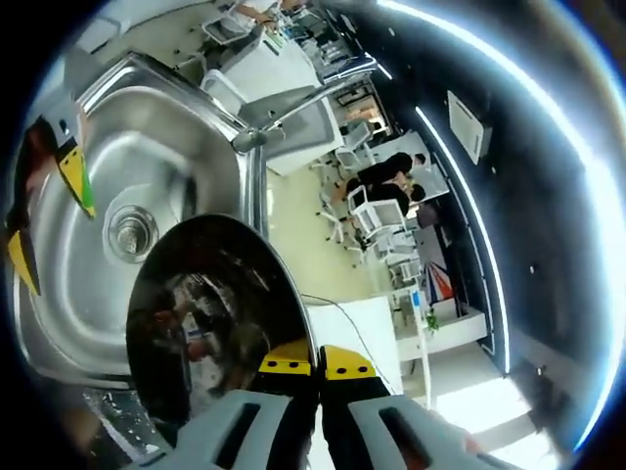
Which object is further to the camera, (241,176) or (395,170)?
(395,170)

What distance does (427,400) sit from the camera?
2.40 m

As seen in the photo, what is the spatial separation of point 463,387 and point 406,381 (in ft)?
4.34

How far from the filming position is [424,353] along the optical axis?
279.7 cm

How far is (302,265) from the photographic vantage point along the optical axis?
198.9 cm

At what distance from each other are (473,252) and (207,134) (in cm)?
500.0

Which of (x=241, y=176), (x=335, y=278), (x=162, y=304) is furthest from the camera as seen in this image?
(x=335, y=278)

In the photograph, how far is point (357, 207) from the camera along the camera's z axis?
2353 millimetres

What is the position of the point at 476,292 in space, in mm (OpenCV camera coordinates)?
(3687, 1213, 3890)

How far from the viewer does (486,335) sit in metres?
3.48

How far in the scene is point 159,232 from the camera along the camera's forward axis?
0.32m

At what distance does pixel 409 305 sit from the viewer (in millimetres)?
3773

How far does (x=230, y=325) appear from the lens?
149 millimetres

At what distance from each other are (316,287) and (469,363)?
4.34 metres

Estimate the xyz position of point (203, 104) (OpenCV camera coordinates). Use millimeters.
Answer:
(-244, -281, 302)

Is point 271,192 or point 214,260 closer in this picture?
point 214,260

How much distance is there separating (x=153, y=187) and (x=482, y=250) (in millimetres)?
4730

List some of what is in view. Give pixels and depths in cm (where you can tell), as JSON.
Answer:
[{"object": "drain", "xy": [130, 232]}, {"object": "bowl", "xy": [210, 313], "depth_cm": 15.2}, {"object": "sink", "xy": [147, 117]}]
